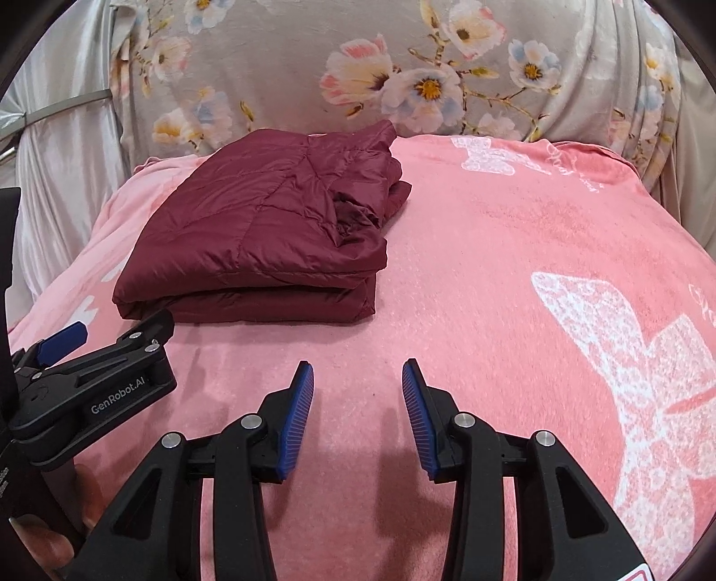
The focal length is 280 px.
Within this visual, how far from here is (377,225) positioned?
0.587 ft

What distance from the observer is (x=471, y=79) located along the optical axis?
1.603 ft

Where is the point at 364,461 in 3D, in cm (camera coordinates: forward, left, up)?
(11.7, -0.2, -7.8)

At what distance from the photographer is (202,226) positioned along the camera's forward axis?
17.8cm

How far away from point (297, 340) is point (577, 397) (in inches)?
7.19

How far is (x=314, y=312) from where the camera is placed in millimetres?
179

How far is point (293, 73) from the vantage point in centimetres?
48.7

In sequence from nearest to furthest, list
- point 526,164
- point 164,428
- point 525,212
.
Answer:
point 164,428, point 525,212, point 526,164

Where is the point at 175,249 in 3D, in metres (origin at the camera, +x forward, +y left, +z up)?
(0.168, 0.136, 0.037)

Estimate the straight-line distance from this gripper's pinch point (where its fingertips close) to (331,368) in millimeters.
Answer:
38

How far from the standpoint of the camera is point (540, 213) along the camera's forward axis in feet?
0.974

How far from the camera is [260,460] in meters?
0.064

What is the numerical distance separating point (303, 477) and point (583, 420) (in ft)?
0.507

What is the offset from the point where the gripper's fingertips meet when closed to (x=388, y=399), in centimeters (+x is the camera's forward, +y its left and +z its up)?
(1.3, -1.4, -1.7)

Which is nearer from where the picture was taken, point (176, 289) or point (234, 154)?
point (176, 289)

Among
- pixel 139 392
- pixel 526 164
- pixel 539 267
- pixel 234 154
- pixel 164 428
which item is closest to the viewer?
pixel 139 392

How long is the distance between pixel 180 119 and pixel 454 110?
785mm

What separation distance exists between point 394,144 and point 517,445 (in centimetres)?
64.8

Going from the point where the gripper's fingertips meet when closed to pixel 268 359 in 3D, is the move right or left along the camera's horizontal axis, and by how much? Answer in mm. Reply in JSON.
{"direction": "left", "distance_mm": 61}

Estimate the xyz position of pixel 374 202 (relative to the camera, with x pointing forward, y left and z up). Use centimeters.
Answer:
(18.7, -1.0, 6.9)

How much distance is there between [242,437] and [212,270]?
4.92 inches

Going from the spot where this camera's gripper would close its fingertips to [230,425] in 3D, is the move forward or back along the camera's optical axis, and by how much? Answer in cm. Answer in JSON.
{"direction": "back", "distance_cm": 5.7}

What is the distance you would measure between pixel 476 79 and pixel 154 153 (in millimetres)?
971

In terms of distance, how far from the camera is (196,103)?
533mm

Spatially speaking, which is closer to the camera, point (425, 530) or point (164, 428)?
point (425, 530)

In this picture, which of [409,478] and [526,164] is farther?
[526,164]

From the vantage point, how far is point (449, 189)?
14.46 inches
